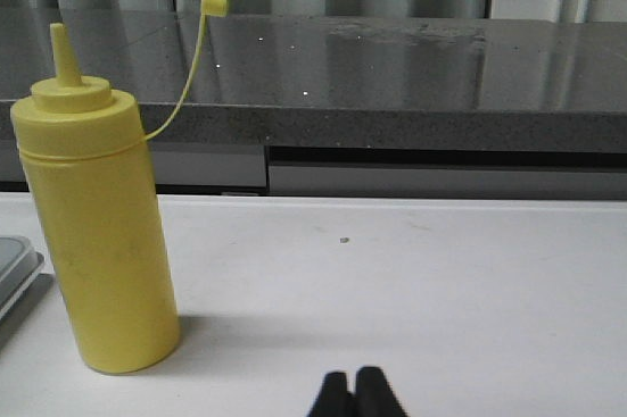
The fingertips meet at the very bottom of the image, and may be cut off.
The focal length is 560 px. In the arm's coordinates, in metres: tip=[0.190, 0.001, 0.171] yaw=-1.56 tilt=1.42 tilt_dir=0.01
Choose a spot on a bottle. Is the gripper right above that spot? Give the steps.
Bottle: at (98, 233)
Spot straight below the gripper: below the picture
Error right in the picture ≈ -0.139 m
Error up in the picture ≈ 0.179 m
Picture right, in the arm's axes = (cos(yaw), sin(yaw)) = (cos(-1.56), sin(-1.56)) = (0.011, -1.000)
Picture up, in the arm's axes = (-sin(yaw), cos(yaw)) = (1.000, 0.011)
Move = error right × picture right + error up × picture up = -0.139 × (0.011, -1.000) + 0.179 × (1.000, 0.011) = (0.177, 0.141) m
New position = tip + move = (0.190, 0.001) + (0.177, 0.141) = (0.367, 0.142) m
Length of the move = √(0.177² + 0.141²) = 0.226 m
Lined up (within 0.02 m)? 0.226 ≥ 0.02, so no
